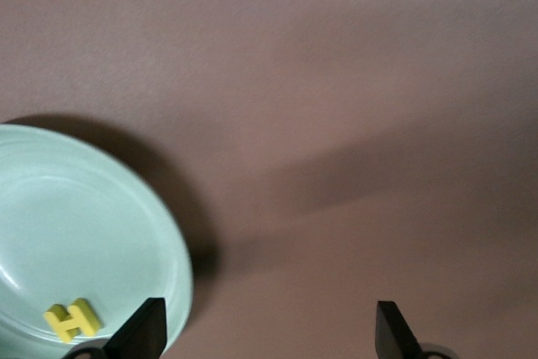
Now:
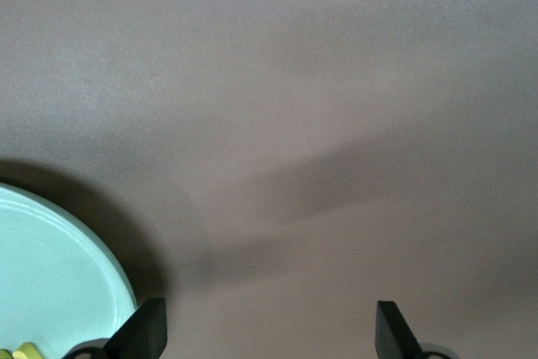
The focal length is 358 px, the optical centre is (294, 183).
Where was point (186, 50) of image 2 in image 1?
[246, 4]
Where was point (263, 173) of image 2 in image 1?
[316, 130]
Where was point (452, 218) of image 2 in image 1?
[502, 179]
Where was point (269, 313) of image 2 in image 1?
[315, 274]
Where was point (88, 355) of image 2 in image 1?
on the gripper
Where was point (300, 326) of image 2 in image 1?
[344, 288]
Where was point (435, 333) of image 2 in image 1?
[478, 298]
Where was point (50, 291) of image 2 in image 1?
[104, 247]
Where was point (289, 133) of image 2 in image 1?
[343, 89]
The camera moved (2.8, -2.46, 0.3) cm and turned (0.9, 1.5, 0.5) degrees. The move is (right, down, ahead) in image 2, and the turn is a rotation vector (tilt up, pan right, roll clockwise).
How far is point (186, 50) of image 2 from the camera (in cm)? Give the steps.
Same point in image 1: (246, 4)
Lens distortion: small
Without the rotation = (246, 4) rotated by (-0.9, -1.5, -0.5) degrees = (235, 11)
Parallax in x = 235 - 186 = 49 px
Pixels from centre = 235 - 294 = -59 px
Depth = (focal length × move right - pixels from centre × move ahead) / parallax = (358 × 2.8 - (-59) × 0.3) / 49 = (1002.4 - (-17.7)) / 49 = 1020.1 / 49 = 20.8 cm
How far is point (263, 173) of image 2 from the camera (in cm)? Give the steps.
Same point in image 1: (316, 130)
Lens distortion: small
Without the rotation = (316, 130) rotated by (-0.9, -1.5, -0.5) degrees = (306, 136)
Parallax in x = 306 - 263 = 43 px
Pixels from centre = 306 - 294 = 12 px
Depth = (focal length × move right - pixels from centre × move ahead) / parallax = (358 × 2.8 - 12 × 0.3) / 43 = (1002.4 - 3.6) / 43 = 998.8 / 43 = 23.2 cm
